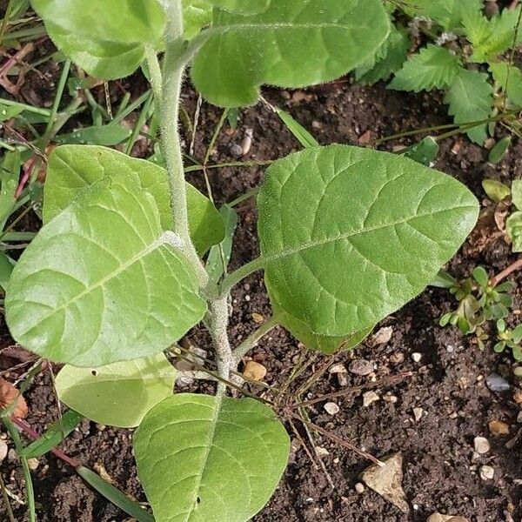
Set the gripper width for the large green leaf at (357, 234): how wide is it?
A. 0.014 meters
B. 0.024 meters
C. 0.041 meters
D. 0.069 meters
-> D
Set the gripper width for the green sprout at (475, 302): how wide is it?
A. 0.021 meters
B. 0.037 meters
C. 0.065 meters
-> B
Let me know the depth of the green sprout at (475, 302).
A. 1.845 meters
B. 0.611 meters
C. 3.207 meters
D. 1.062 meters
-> B
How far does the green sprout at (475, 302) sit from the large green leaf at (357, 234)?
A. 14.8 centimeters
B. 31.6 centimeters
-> A
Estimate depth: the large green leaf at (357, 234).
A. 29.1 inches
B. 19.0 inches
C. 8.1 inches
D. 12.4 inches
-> B
